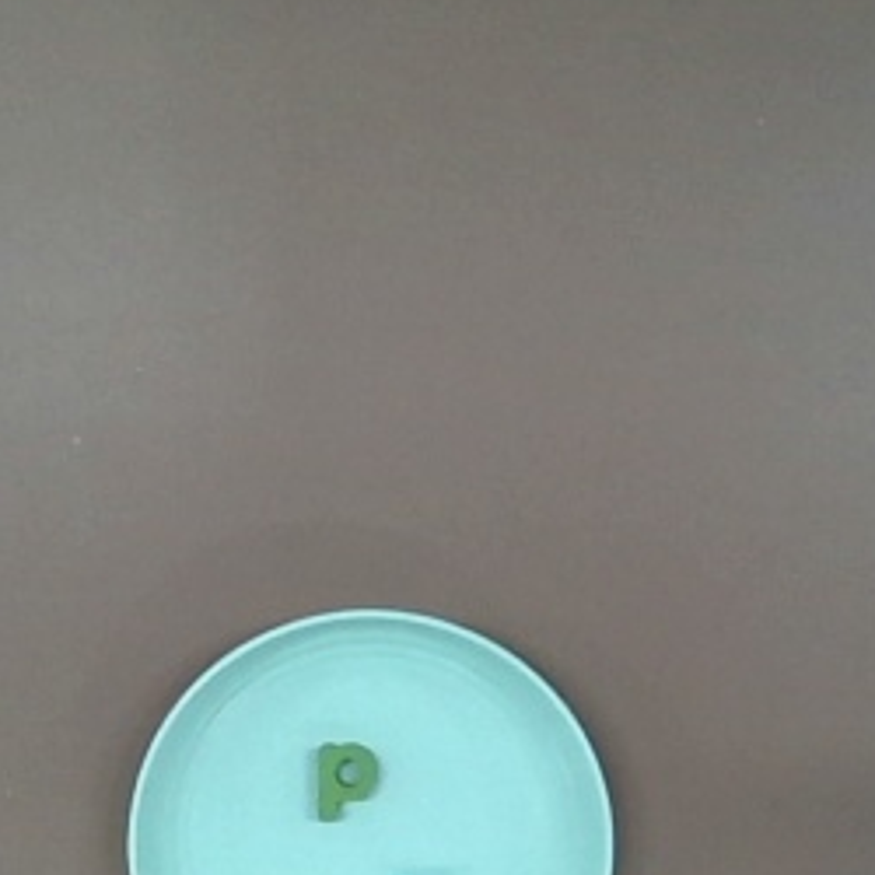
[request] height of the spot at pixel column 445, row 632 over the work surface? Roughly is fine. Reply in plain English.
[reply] It's 2 cm up.
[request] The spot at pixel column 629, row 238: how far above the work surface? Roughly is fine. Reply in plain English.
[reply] It's 0 cm up.
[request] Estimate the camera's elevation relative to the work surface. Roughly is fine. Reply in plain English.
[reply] The camera is at 57 cm.
